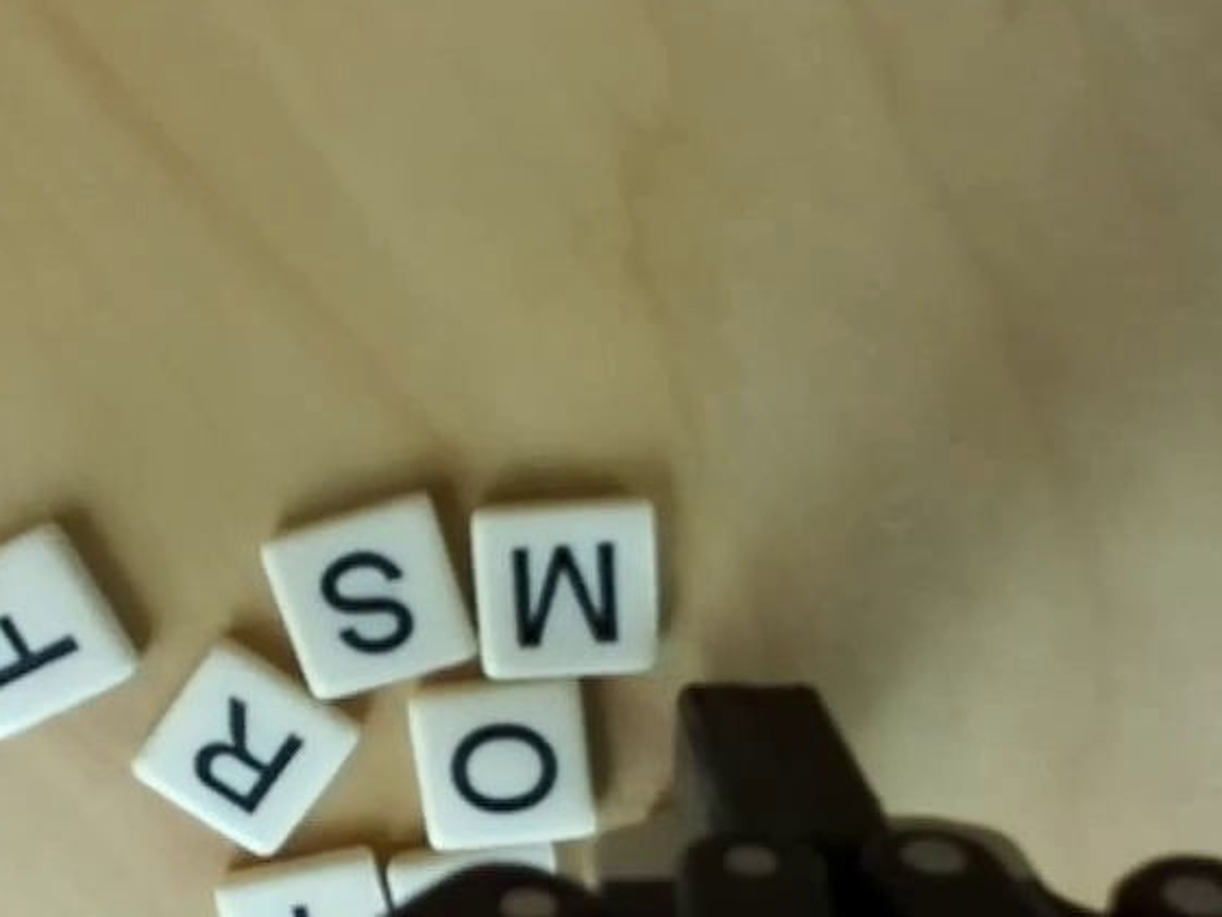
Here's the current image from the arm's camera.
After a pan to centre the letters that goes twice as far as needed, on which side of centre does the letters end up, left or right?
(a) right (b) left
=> a
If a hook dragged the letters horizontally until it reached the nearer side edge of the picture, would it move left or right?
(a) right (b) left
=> b
